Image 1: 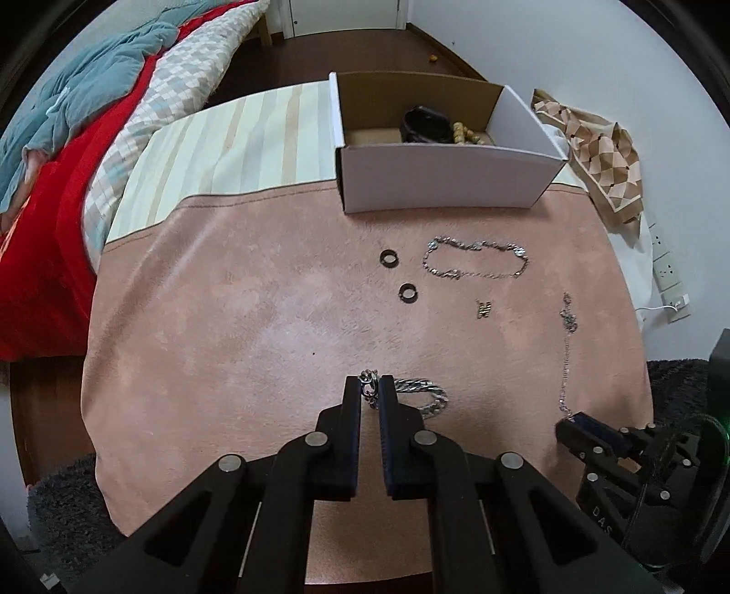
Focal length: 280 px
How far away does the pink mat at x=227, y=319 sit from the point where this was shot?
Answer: approx. 18.7 centimetres
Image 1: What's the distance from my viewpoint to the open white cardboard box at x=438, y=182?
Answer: approx. 18.8 centimetres
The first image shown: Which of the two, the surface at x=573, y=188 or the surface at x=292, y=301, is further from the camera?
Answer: the surface at x=573, y=188
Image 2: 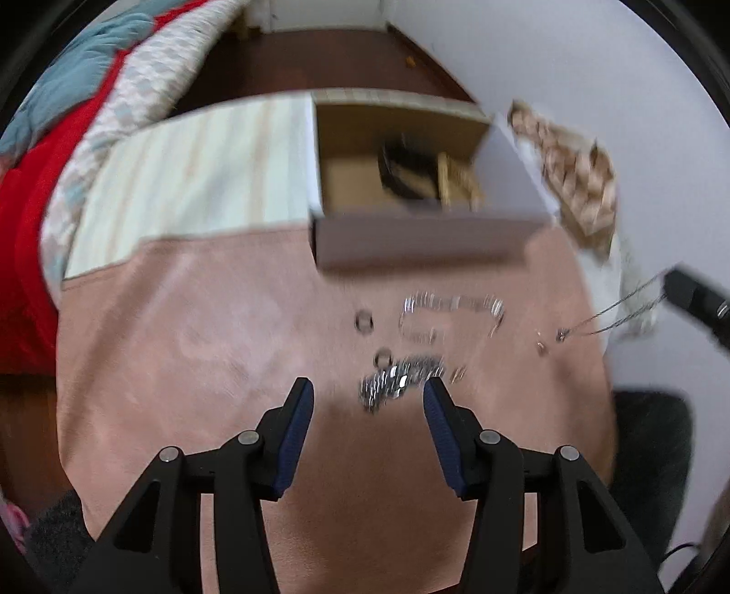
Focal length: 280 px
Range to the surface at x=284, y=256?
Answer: approx. 20.3 centimetres
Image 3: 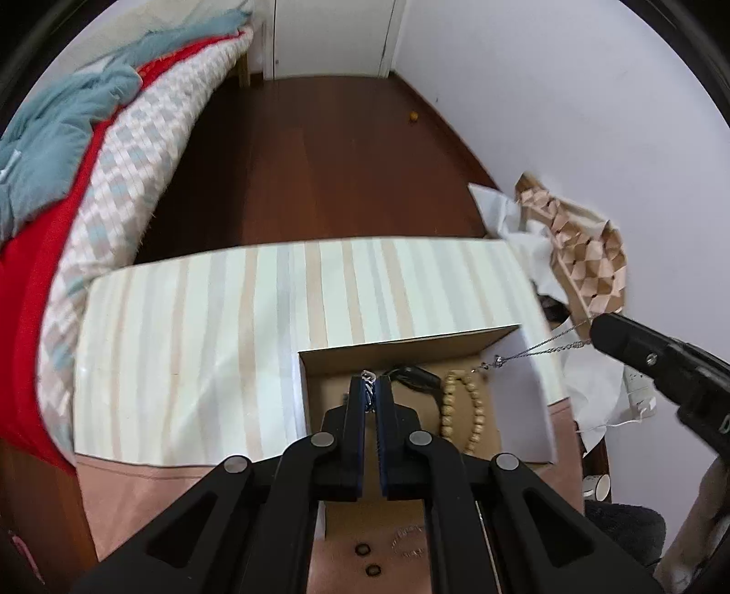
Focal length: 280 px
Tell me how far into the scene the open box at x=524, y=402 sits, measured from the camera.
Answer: approx. 20.0 centimetres
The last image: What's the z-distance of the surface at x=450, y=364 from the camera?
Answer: approx. 25.3 centimetres
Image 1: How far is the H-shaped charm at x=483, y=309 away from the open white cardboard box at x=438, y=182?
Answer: approx. 10.0 centimetres
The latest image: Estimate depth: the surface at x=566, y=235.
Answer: approx. 65.6 centimetres
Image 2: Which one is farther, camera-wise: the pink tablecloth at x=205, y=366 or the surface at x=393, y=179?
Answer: the surface at x=393, y=179
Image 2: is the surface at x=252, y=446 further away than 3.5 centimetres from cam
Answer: yes
